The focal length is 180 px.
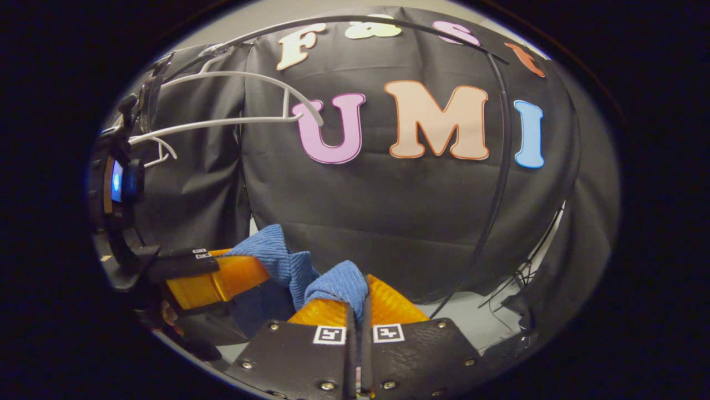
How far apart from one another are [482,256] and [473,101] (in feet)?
2.539

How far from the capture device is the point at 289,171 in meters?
0.704

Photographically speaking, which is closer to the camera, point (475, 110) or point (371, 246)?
point (475, 110)

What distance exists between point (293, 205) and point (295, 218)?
0.071 m

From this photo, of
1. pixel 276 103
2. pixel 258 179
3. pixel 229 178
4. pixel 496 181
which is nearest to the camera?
pixel 496 181

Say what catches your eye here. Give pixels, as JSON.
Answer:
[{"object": "black rail", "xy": [388, 23]}, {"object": "bare white hanger", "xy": [233, 120]}]

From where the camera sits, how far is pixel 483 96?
0.359m

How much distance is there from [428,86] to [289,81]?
543 mm

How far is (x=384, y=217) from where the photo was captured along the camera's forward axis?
67.1 cm

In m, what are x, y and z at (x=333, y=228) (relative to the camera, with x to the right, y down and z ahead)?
(-0.097, 0.114, 0.749)

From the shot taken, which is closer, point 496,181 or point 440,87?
point 440,87

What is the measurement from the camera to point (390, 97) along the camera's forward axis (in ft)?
1.522

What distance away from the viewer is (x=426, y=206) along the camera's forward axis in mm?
612

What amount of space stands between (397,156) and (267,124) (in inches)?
22.86

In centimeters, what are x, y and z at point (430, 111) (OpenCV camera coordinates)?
(23.1, -32.8, 44.9)

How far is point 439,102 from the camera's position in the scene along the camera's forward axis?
0.429 meters

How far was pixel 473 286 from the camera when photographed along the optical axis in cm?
94.5

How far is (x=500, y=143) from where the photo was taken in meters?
0.424
